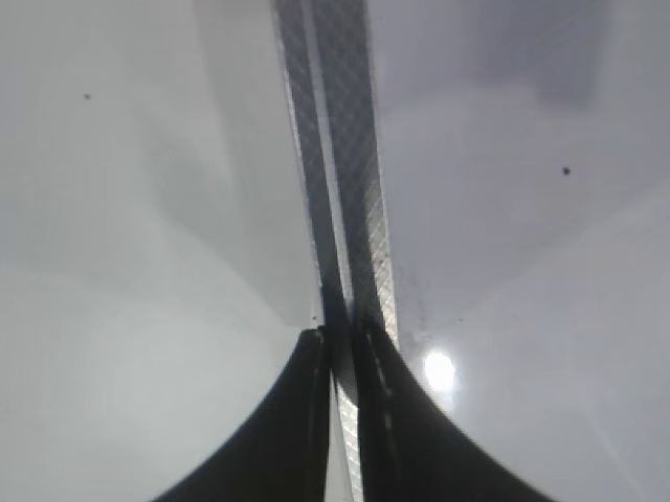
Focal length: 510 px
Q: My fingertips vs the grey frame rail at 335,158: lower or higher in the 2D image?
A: lower
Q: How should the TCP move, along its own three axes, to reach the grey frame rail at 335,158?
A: 0.002m left; 0.044m up; 0.027m forward
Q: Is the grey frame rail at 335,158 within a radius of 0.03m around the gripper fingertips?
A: no
